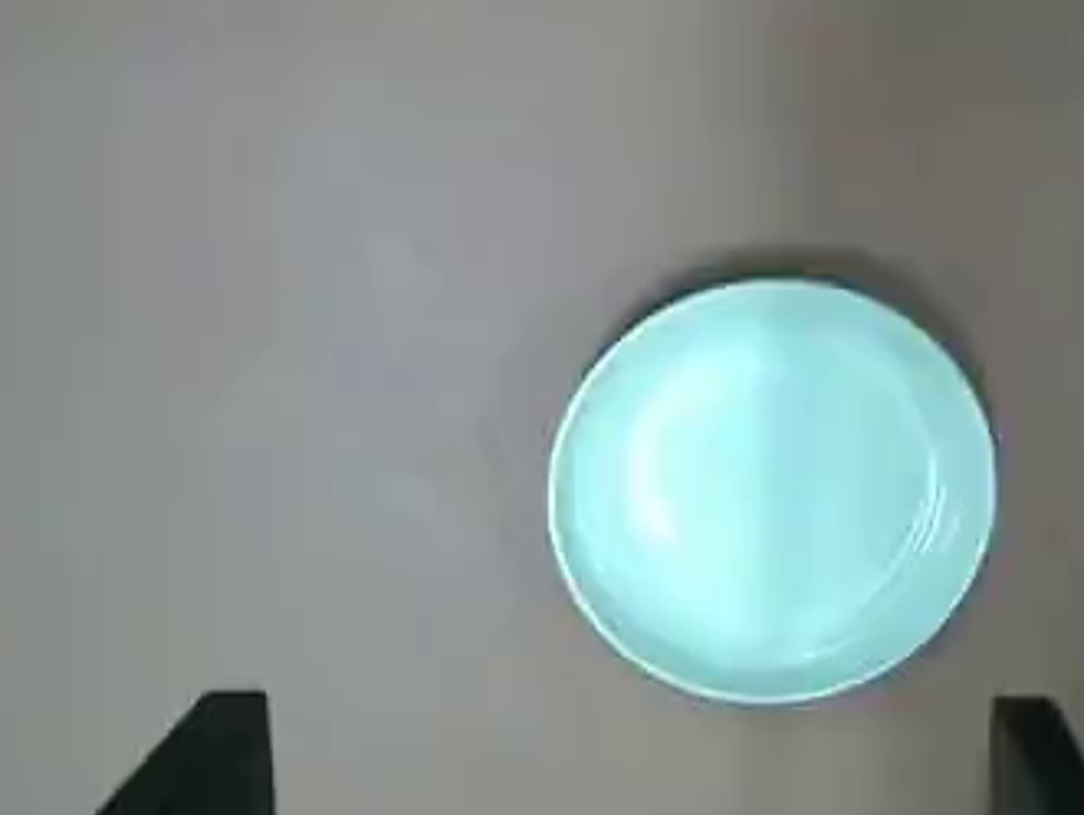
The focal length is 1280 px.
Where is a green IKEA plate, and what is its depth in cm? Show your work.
Pixel: (776, 471)
Endpoints: (550, 491), (993, 491)
Size in the image = 993 - 550 = 443 px
Real size ≈ 20.0 cm
Depth = focal length × real size / size in the image = 1280 × 20.0 / 443 = 57.8 cm
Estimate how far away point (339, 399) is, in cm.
57.7
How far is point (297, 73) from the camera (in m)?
0.546
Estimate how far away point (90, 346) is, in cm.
56.8
